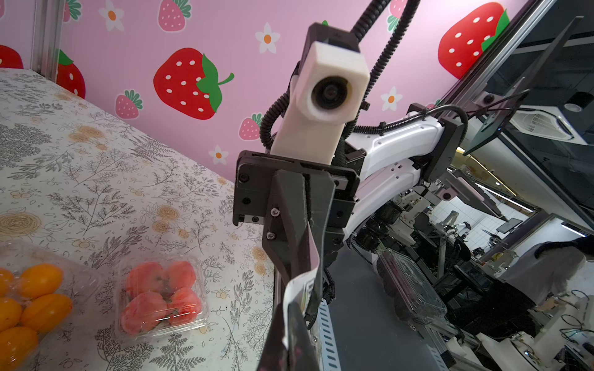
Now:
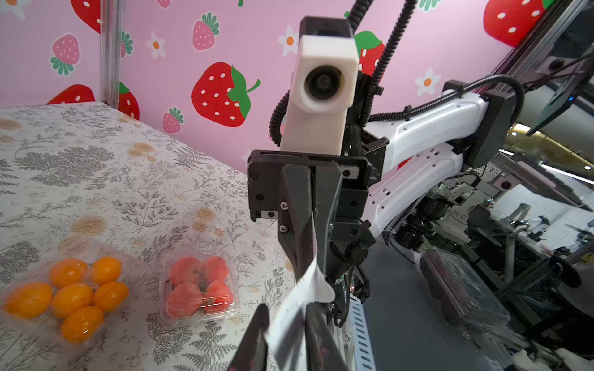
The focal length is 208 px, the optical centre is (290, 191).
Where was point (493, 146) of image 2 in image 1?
[444, 165]
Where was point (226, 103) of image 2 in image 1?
[195, 93]
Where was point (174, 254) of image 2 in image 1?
[132, 259]
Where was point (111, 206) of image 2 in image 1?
[47, 201]
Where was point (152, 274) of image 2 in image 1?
[104, 283]
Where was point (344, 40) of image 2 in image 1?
[355, 54]
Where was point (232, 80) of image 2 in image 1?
[203, 69]
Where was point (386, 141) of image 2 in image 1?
[364, 153]
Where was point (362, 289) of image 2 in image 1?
[328, 290]
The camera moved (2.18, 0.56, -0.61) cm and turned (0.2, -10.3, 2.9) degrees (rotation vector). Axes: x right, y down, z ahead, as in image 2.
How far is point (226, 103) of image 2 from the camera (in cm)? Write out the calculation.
In image 1: (195, 93)
Lens distortion: small
Without the rotation = (195, 93) rotated by (-0.2, 10.3, -2.9) degrees = (233, 104)
Parallax in x = 233 − 226 = 7 px, too small to triangulate
Estimated depth ≈ 63.5 cm
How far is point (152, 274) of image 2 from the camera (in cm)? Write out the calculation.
In image 1: (104, 283)
Lens distortion: small, but non-square pixels can throw off triangulation
Estimated depth ≈ 30.2 cm
